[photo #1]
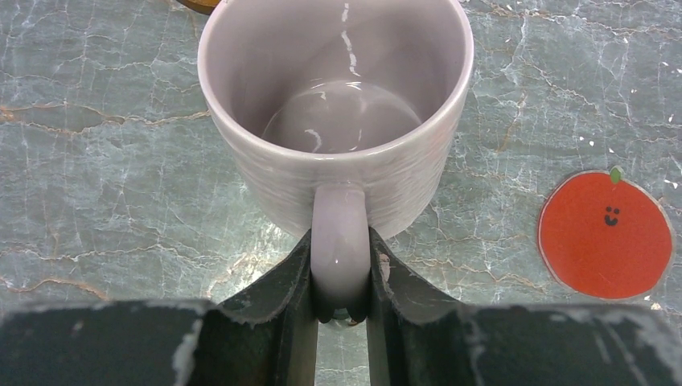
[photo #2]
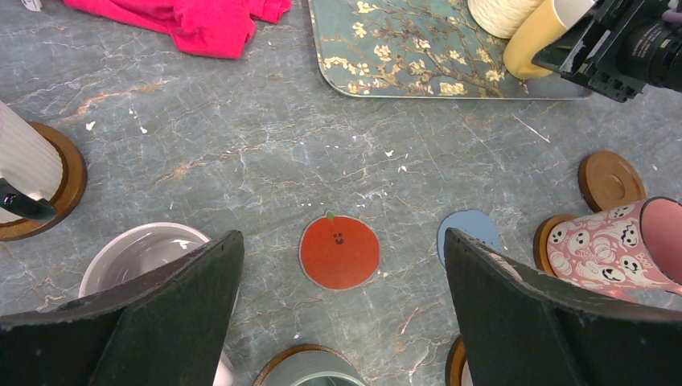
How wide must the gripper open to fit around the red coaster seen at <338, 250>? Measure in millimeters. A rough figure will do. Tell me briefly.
Close to 86 mm.
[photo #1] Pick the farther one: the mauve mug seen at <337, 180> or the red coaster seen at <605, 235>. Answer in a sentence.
The red coaster is farther.
